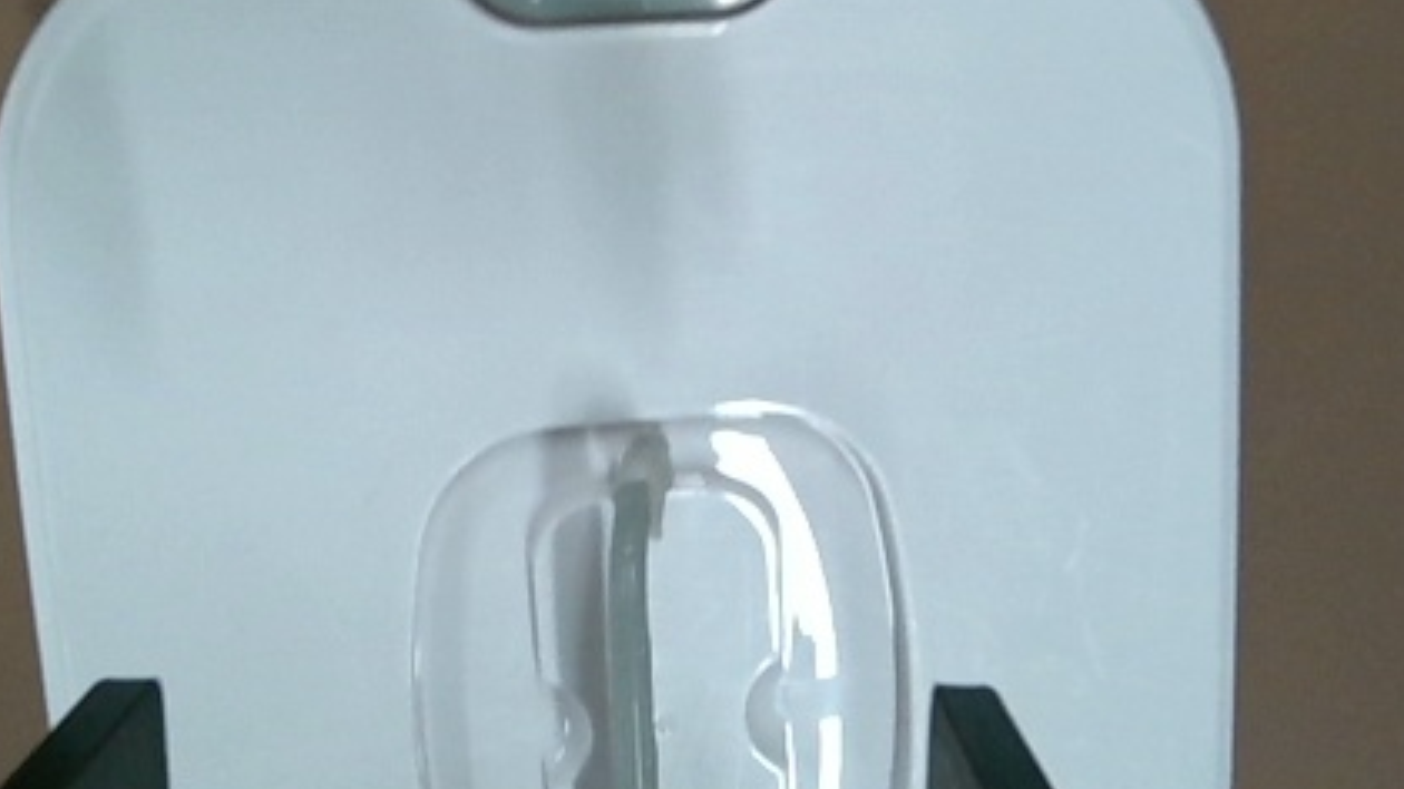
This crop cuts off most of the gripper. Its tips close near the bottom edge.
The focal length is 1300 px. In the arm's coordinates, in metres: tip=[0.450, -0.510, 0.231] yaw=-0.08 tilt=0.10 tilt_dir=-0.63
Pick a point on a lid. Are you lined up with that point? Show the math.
Lid: at (563, 386)
Spot straight below the gripper: (536, 532)
Error right in the image ≈ 0.006 m
Error up in the image ≈ 0.029 m
Image right, in the arm's axes = (cos(yaw), sin(yaw)) = (cos(-0.08), sin(-0.08)) = (0.997, -0.080)
Image up, in the arm's axes = (-sin(yaw), cos(yaw)) = (0.080, 0.997)
Move = error right × image right + error up × image up = 0.006 × (0.997, -0.080) + 0.029 × (0.080, 0.997) = (0.008, 0.028) m
Goal = tip + move = (0.450, -0.510) + (0.008, 0.028) = (0.458, -0.482) m
Length of the move = √(0.008² + 0.028²) = 0.029 m
Lined up (within 0.02 m)? 0.029 ≥ 0.02, so no
